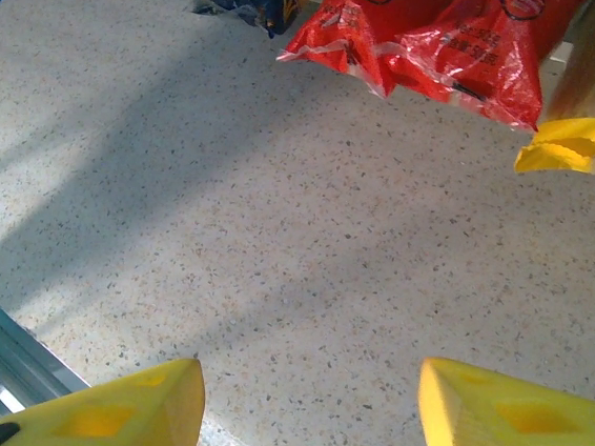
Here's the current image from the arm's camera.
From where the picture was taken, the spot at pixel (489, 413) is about 6 centimeters away.
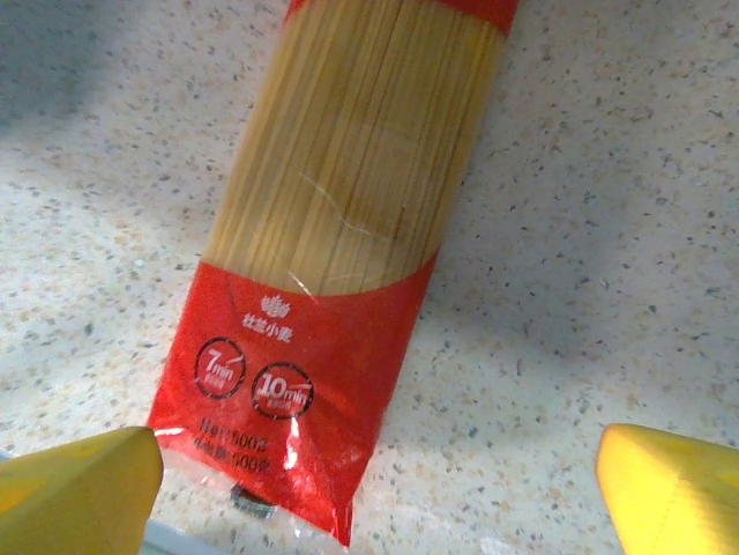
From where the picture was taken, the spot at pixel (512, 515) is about 16 centimeters away.
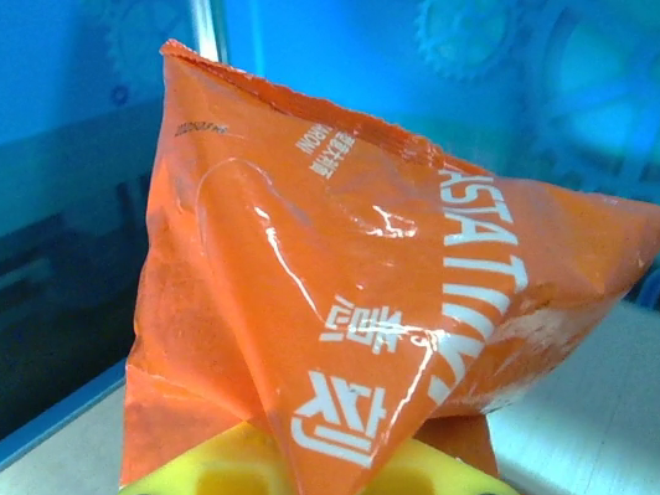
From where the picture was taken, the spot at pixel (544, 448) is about 28 centimeters away.
